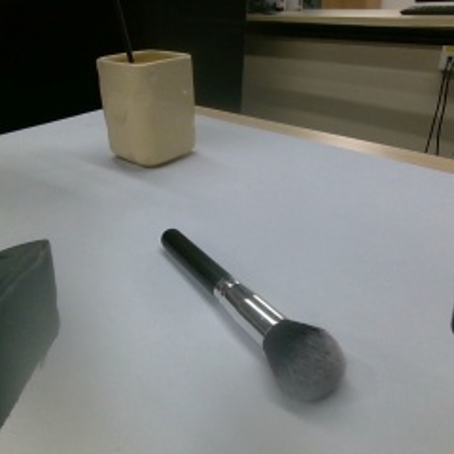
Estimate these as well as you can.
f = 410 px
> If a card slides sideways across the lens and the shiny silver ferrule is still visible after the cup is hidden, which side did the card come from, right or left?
left
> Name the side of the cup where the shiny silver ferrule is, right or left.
right
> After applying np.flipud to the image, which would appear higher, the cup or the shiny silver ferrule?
the shiny silver ferrule
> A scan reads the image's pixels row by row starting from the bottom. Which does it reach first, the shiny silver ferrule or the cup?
the shiny silver ferrule
